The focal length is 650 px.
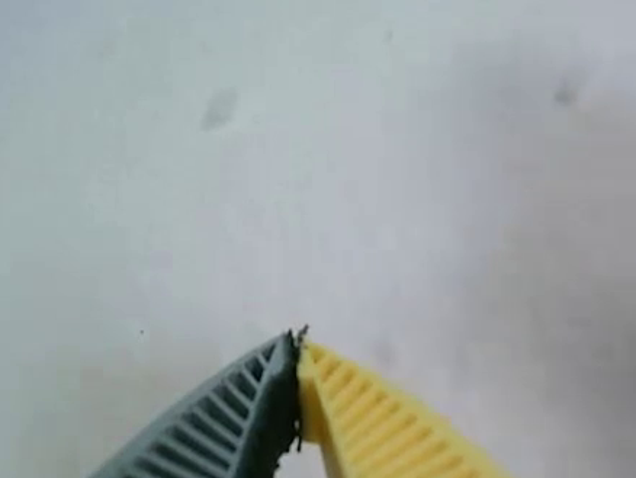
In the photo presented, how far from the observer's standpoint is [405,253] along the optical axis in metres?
0.23

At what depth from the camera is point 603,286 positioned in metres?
0.21

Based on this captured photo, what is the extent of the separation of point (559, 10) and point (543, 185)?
0.308ft

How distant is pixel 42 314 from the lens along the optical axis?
251 millimetres

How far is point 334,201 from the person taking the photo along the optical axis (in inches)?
9.89

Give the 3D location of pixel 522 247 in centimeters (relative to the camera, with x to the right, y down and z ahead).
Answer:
(7.0, 0.3, 22.3)

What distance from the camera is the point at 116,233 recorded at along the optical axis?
26.5cm

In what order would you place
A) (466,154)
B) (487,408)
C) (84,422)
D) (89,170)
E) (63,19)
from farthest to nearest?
(63,19), (89,170), (466,154), (84,422), (487,408)

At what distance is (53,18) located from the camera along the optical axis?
35.7 cm

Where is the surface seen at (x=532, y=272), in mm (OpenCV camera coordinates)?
(72, 11, 217)

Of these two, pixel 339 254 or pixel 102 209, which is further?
pixel 102 209

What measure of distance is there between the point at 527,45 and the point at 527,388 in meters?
0.15

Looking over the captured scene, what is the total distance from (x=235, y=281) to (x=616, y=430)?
13.3 cm

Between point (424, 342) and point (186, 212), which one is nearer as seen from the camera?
point (424, 342)

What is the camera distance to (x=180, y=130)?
0.952ft

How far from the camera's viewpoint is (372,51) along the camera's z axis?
0.29 m

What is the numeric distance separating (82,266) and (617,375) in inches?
7.69

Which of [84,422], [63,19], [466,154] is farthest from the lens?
[63,19]

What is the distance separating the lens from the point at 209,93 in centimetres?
29.9

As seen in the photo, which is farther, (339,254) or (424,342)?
(339,254)

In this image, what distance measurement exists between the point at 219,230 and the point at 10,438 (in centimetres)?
10.1

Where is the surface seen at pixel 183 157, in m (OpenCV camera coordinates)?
(-0.057, -0.035, 0.281)

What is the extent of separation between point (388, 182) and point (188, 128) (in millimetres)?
97
